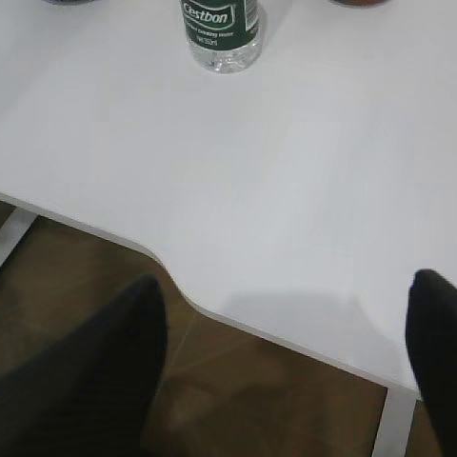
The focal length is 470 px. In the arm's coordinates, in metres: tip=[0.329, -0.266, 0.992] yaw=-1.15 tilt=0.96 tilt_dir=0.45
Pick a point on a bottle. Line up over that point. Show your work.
Bottle: pixel (221, 29)
Where the gripper would land: (295, 403)
Offset right in the picture ≈ -0.046 m
Offset up in the picture ≈ 0.233 m
Picture right, in the arm's axes = (cos(yaw), sin(yaw)) = (cos(-1.15), sin(-1.15)) = (0.408, -0.913)
Picture up, in the arm's axes = (-sin(yaw), cos(yaw)) = (0.913, 0.408)
Move = offset right × picture right + offset up × picture up = -0.046 × (0.408, -0.913) + 0.233 × (0.913, 0.408) = (0.194, 0.137) m
Goal = tip + move = (0.329, -0.266) + (0.194, 0.137) = (0.523, -0.129) m
Length of the move = √(0.194² + 0.137²) = 0.237 m
Lined up to begin with (within 0.02 m)? 0.237 ≥ 0.02, so no
